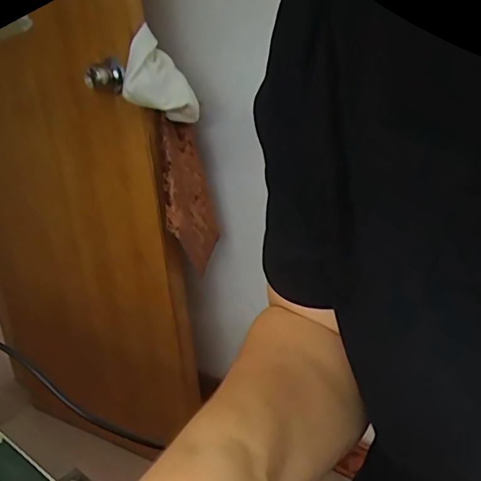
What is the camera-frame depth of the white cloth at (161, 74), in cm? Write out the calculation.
Edges: (133, 37), (194, 123)
Physical span across the line of sight: about 20.5 cm
Span in pixels = sqrt((194 - 133)^2 + (123 - 37)^2) = 105 px
Focal length: about 490 px
Distance from the camera = focal length * physical span / span in pixels = 490 * 20.5 / 105 = 95.7 cm
